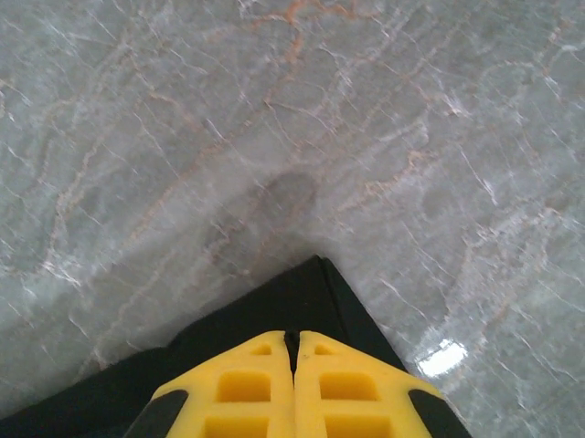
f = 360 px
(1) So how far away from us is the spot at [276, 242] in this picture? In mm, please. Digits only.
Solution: 158
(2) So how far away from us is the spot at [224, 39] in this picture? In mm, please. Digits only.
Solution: 153
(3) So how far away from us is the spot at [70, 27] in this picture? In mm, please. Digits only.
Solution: 150
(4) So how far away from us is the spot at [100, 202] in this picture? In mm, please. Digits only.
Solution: 154
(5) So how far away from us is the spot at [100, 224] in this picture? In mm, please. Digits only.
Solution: 154
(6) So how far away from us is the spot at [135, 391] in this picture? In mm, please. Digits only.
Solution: 154
